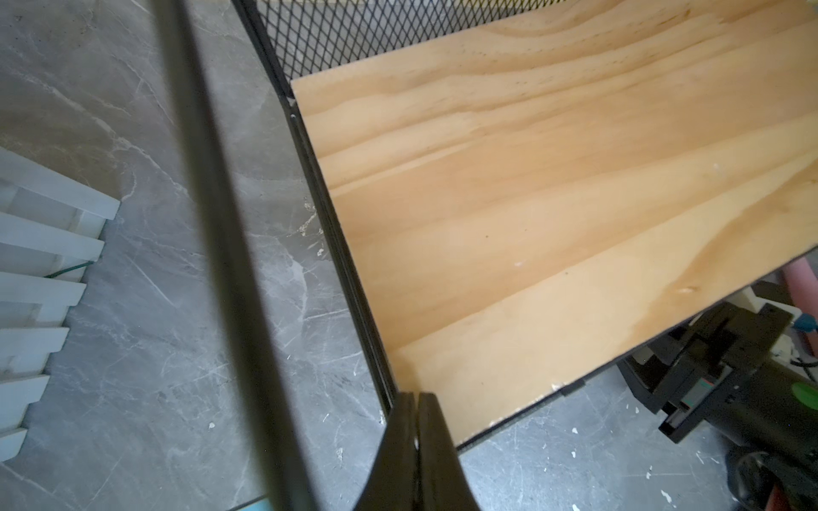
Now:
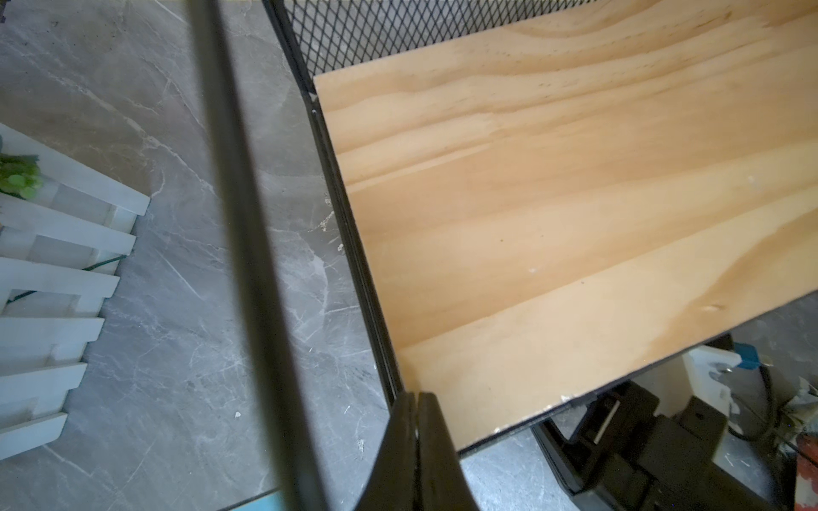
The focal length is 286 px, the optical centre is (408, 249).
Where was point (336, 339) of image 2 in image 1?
[315, 346]
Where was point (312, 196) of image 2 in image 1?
[291, 201]
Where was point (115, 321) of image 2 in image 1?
[80, 331]
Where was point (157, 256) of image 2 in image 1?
[127, 262]
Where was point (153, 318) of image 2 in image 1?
[122, 326]
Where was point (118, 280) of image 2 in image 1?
[84, 287]
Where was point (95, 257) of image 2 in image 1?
[58, 264]
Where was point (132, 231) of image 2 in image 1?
[100, 237]
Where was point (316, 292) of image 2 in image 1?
[294, 298]
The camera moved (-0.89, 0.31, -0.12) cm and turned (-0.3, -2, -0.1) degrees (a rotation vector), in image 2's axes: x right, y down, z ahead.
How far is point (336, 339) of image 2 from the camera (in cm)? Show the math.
Match in image 1: (315, 346)
Lens distortion: small
With the camera's turn undone = (315, 346) rotated by (0.3, 2, 0.1) degrees = (326, 343)
Disparity in x = 326 - 336 = -10 px
Pixels from centre = 326 - 408 = -82 px
Depth = (focal length × move right - pixels from centre × move ahead) / disparity = (286 × (-0.89) - (-82) × (-0.12)) / (-10) = (-254.54 - 9.84) / (-10) = -264.38 / (-10) = 26.4 cm
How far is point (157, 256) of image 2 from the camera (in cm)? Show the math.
Match in image 1: (127, 262)
Lens distortion: small
With the camera's turn undone = (127, 262) rotated by (0.3, 2, 0.1) degrees = (146, 260)
Disparity in x = 146 - 157 = -11 px
Pixels from centre = 146 - 408 = -262 px
Depth = (focal length × move right - pixels from centre × move ahead) / disparity = (286 × (-0.89) - (-262) × (-0.12)) / (-11) = (-254.54 - 31.44) / (-11) = -285.98 / (-11) = 26.0 cm
